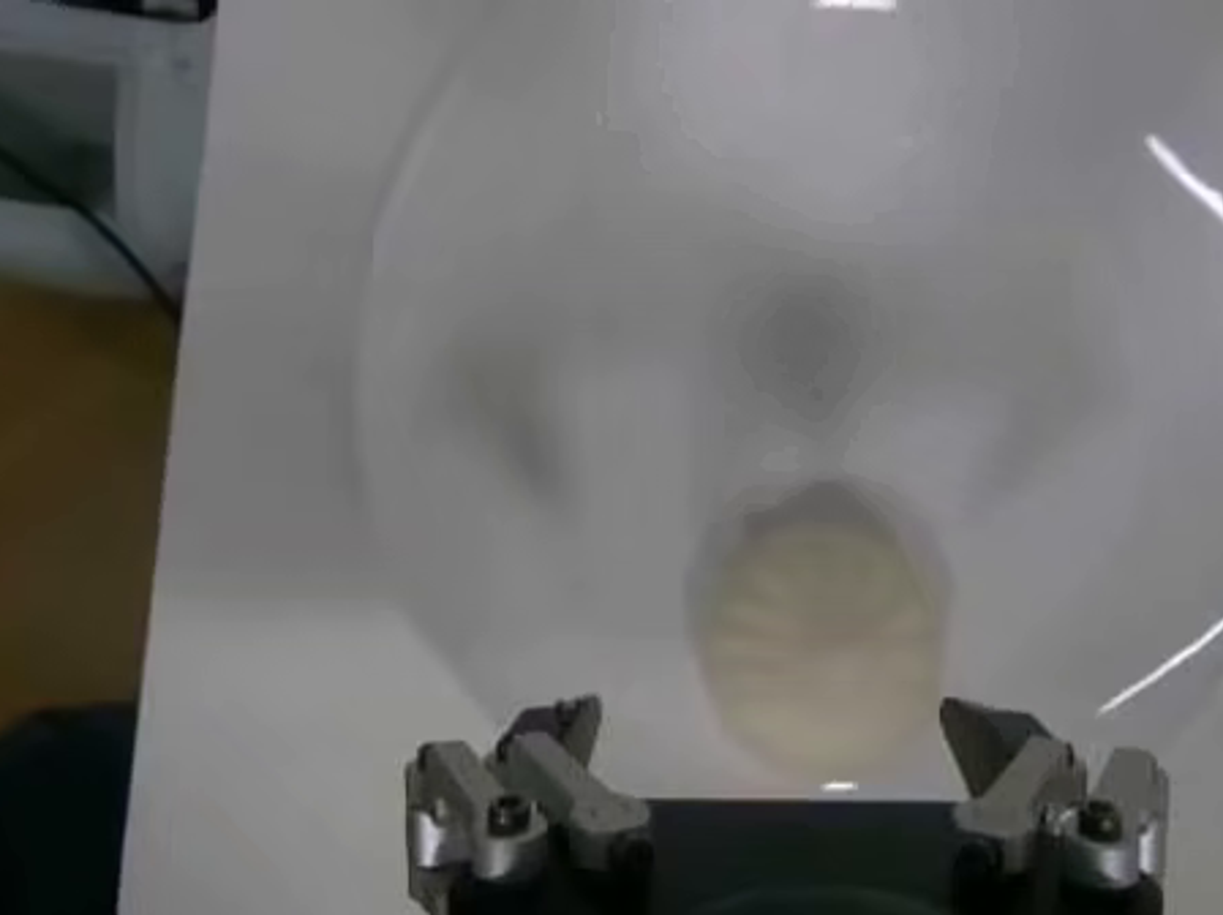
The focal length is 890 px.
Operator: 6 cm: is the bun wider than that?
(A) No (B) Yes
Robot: (B)
